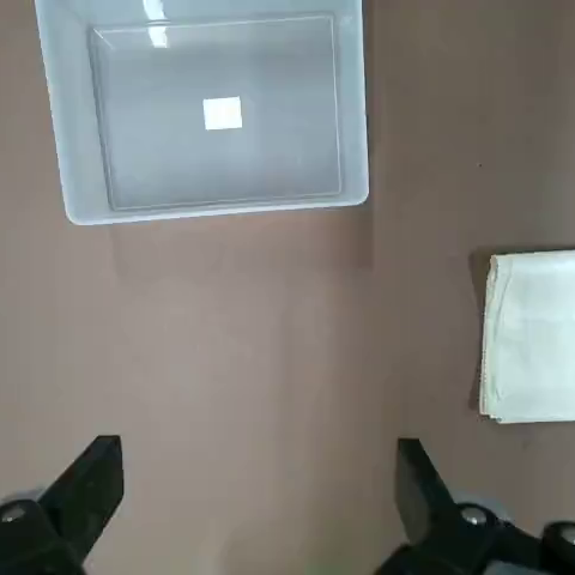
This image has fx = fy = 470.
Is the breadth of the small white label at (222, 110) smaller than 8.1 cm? Yes
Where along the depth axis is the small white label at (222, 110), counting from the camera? 22.5 in
